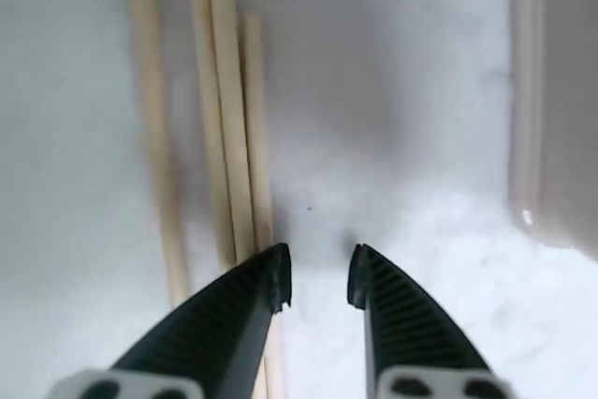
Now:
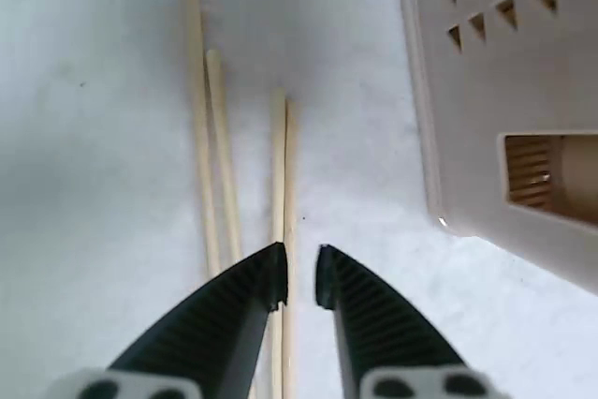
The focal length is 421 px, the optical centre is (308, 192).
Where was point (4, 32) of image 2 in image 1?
out of view
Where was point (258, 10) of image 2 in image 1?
out of view
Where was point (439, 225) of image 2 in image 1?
[522, 226]
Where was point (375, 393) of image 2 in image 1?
on the gripper
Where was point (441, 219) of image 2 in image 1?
[528, 218]
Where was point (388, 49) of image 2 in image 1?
out of view
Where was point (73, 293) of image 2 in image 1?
out of view
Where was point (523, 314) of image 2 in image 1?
out of view
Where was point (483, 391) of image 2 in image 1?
on the gripper
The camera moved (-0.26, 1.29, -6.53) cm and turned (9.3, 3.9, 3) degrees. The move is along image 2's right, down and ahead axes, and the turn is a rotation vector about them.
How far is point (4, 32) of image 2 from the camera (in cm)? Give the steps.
In image 1: out of view, so can't triangulate
Estimated depth ≈ 15.9 cm
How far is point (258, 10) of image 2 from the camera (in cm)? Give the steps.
In image 1: out of view, so can't triangulate
Estimated depth ≈ 17.3 cm
